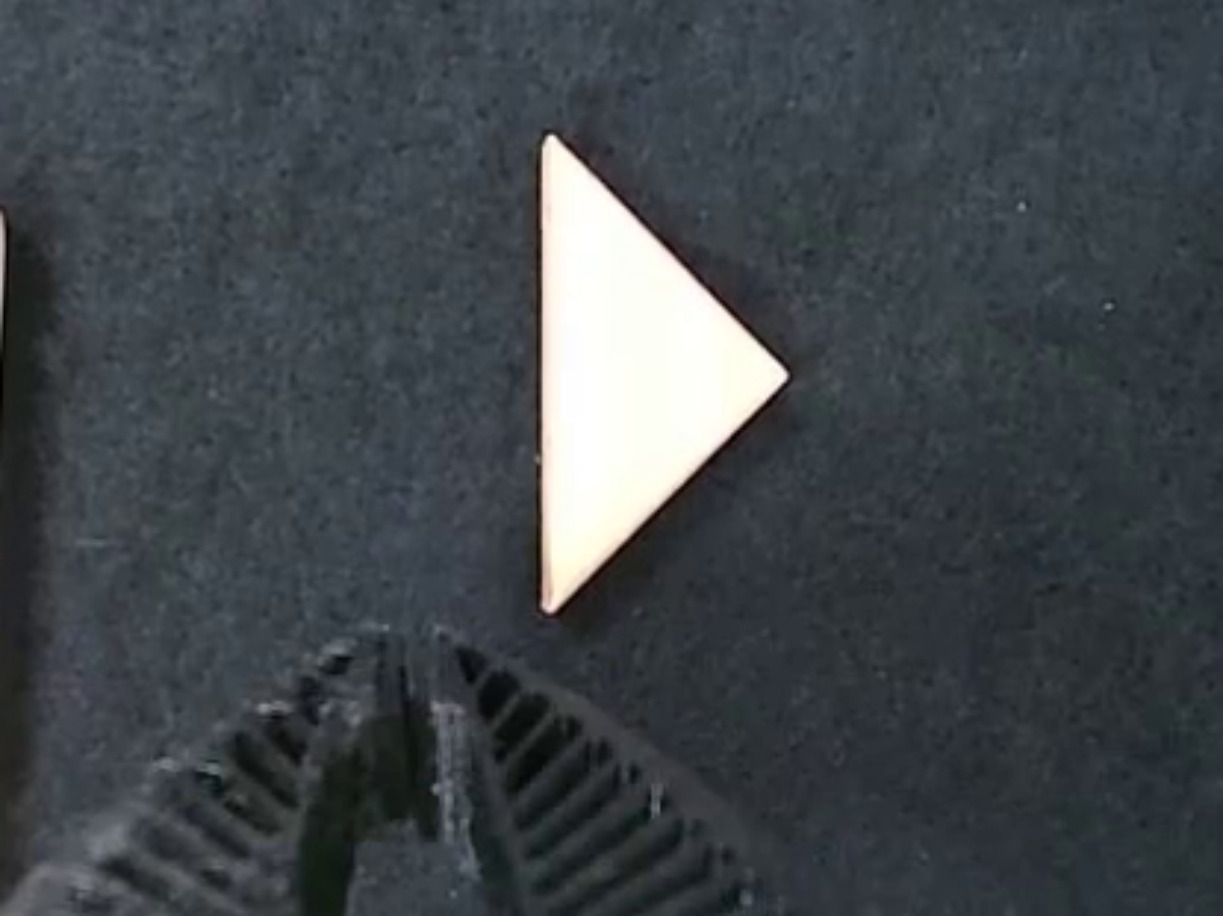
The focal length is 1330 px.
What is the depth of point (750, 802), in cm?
14.9
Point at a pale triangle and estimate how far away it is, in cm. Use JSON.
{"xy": [635, 363], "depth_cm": 14.0}
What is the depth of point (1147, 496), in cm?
15.0
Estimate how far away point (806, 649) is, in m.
0.149
